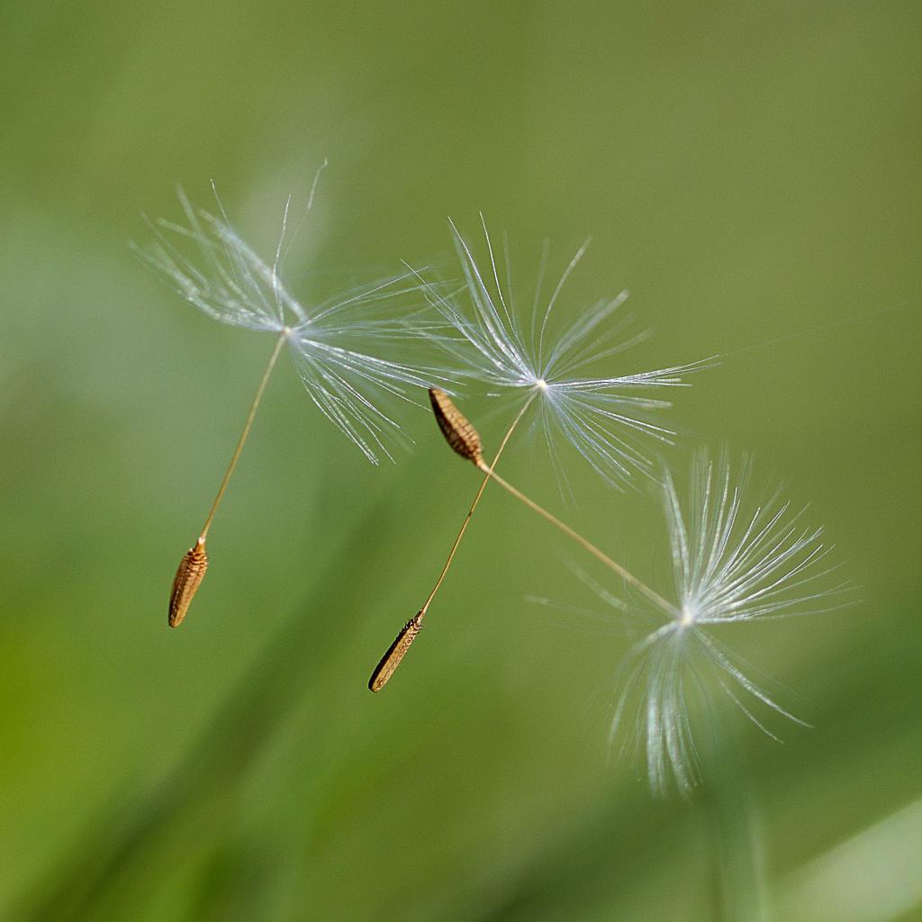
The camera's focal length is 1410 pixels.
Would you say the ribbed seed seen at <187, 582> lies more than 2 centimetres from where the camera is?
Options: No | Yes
Yes

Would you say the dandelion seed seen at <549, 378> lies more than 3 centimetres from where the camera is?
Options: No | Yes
Yes

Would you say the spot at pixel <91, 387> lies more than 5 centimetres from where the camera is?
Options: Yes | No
Yes

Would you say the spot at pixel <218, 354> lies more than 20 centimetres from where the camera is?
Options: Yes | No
No

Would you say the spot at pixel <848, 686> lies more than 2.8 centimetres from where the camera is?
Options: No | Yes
Yes

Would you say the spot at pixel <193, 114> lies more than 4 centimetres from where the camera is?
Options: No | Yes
Yes

